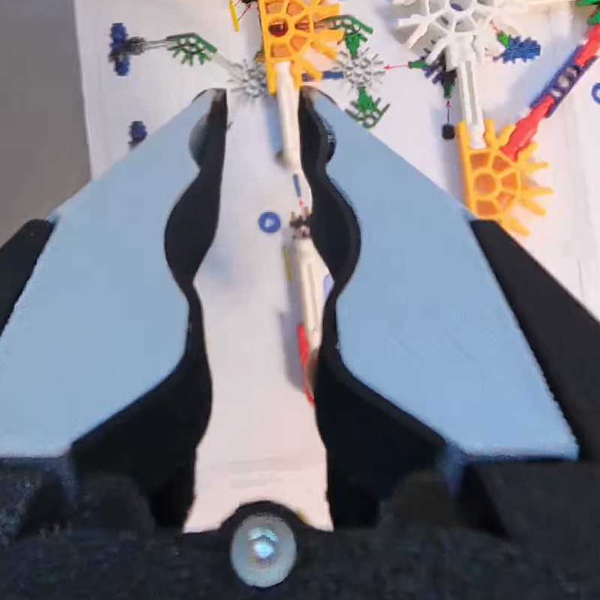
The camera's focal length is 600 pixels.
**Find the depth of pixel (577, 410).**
~3 inches

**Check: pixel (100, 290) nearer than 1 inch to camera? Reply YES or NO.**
NO

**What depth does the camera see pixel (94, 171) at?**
~7 inches

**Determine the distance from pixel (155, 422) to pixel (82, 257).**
~1 inch

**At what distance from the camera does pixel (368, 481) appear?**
~3 inches

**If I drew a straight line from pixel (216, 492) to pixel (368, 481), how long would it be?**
~5 inches

